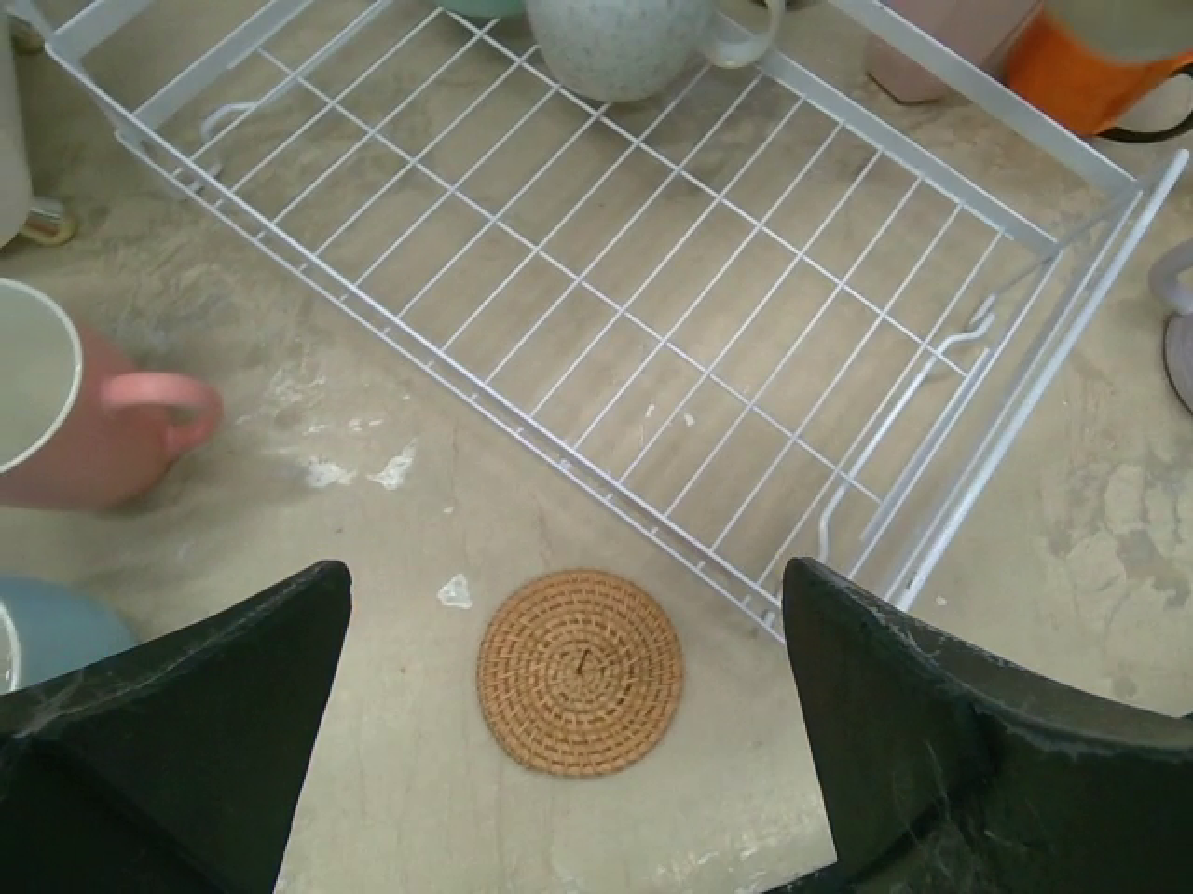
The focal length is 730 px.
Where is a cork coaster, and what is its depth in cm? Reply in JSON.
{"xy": [582, 660], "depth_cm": 35.2}
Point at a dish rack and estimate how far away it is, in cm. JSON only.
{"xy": [776, 334], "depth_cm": 40.9}
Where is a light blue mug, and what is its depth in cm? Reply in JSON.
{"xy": [56, 632], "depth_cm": 26.7}
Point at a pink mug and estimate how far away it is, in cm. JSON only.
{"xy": [88, 433], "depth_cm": 27.6}
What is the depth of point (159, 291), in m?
0.381
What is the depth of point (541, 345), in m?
0.395
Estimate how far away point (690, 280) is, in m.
0.412
